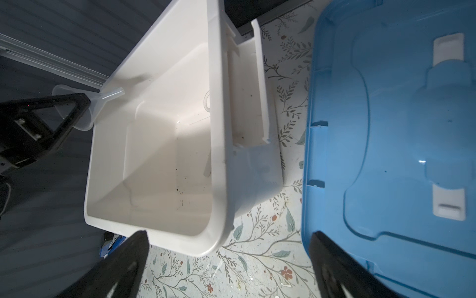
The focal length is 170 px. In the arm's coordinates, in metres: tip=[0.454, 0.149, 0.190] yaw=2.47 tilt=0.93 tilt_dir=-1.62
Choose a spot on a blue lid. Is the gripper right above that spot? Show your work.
Blue lid: pixel (390, 144)
Where the gripper would land: (302, 210)
Error right in the image ≈ 0.098 m
Error up in the image ≈ 0.070 m
Image right, in the arm's axes = (cos(yaw), sin(yaw)) = (cos(2.47), sin(2.47)) = (-0.783, 0.622)
Image up, in the arm's axes = (-sin(yaw), cos(yaw)) = (-0.622, -0.783)
Move = error right * image right + error up * image up = 0.098 * (-0.783, 0.622) + 0.070 * (-0.622, -0.783) = (-0.120, 0.006) m
New position = tip + move = (0.454, 0.149) + (-0.120, 0.006) = (0.334, 0.155) m
Distance to move = sqrt((-0.120)^2 + 0.006^2) = 0.120 m
Lined up (within 0.02 m)? 0.120 >= 0.02, so no
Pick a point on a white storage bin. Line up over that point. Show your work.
White storage bin: pixel (152, 188)
Where the gripper would land: (302, 210)
Error right in the image ≈ -0.304 m
Error up in the image ≈ 0.028 m
Image right, in the arm's axes = (cos(yaw), sin(yaw)) = (cos(2.47), sin(2.47)) = (-0.783, 0.622)
Image up, in the arm's axes = (-sin(yaw), cos(yaw)) = (-0.622, -0.783)
Move = error right * image right + error up * image up = -0.304 * (-0.783, 0.622) + 0.028 * (-0.622, -0.783) = (0.221, -0.211) m
New position = tip + move = (0.454, 0.149) + (0.221, -0.211) = (0.675, -0.062) m
Distance to move = sqrt(0.221^2 + (-0.211)^2) = 0.306 m
Already lined up (within 0.02 m)? 0.306 >= 0.02, so no
